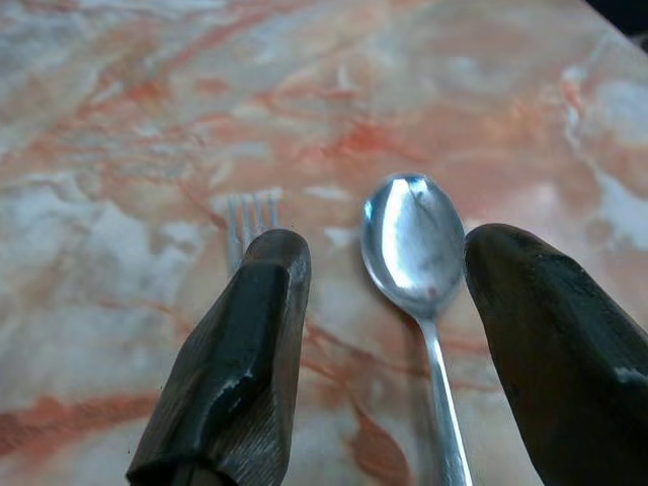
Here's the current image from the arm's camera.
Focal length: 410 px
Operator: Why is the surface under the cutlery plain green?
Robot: It isn't plain green; it has a marbled pattern in orange, pink and grey.
Operator: Need depth of pixel 566,191 from the camera. Answer in centimetres.
Robot: 18.5 cm
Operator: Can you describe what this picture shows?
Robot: Two dark gripper fingers reach over a marbled, orange and grey surface where a fork and a shiny spoon are lying.
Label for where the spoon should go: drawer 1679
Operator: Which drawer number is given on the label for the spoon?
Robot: Drawer 1679
Operator: Which object lies further away from the lens, pixel 620,41 or the spoon at 411,238?
Robot: pixel 620,41
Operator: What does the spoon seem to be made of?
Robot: It seems to be made of shiny metal.
